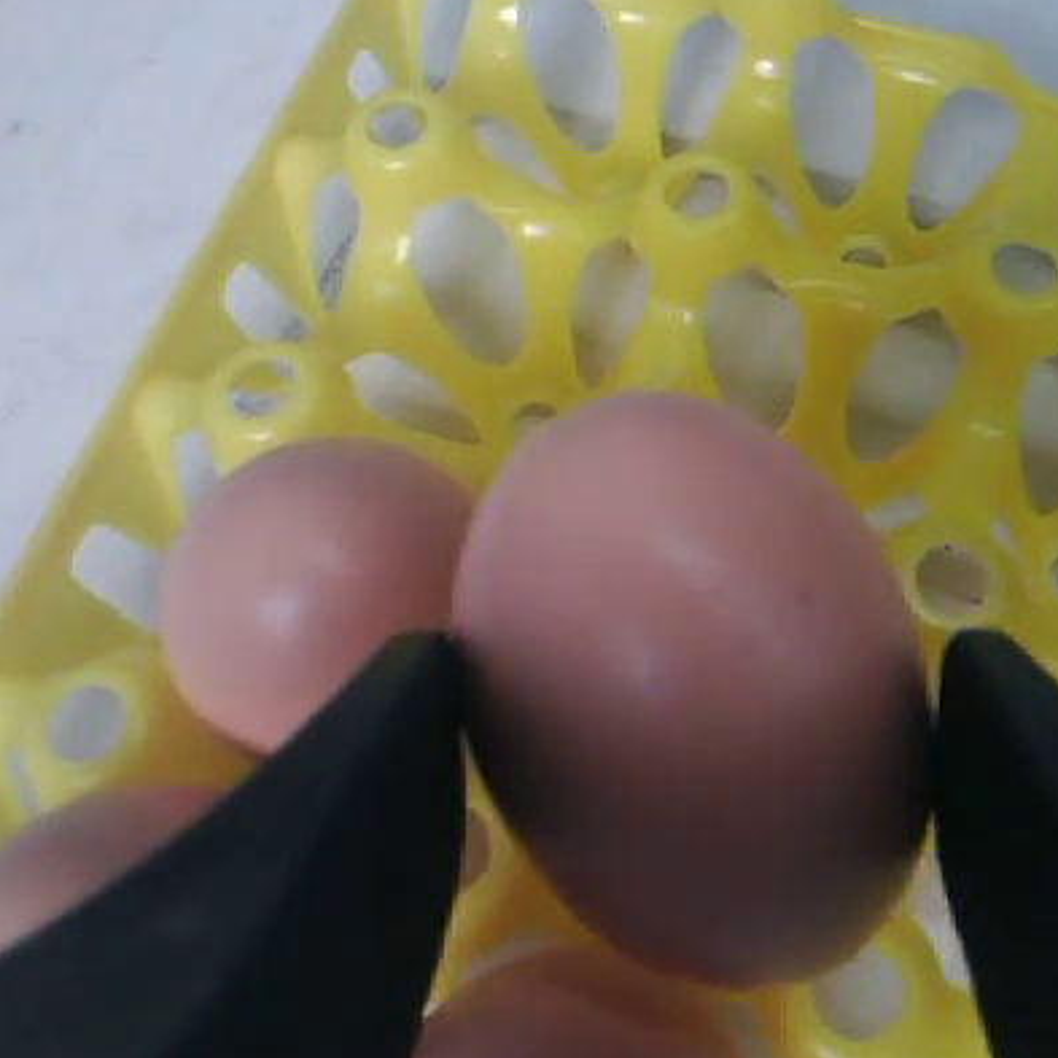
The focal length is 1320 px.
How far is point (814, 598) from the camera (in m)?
0.111
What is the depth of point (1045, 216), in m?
0.218
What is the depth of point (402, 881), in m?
0.099
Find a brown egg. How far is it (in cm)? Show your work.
Pixel: (682, 617)
Opposite edges: (655, 397), (736, 983)
Apparent span = √((736 − 655)² + (983 − 397)²) = 592 px
Physical span ≈ 5.1 cm
Distance = focal length × physical span / apparent span = 1320 × 5.1 / 592 = 11.4 cm
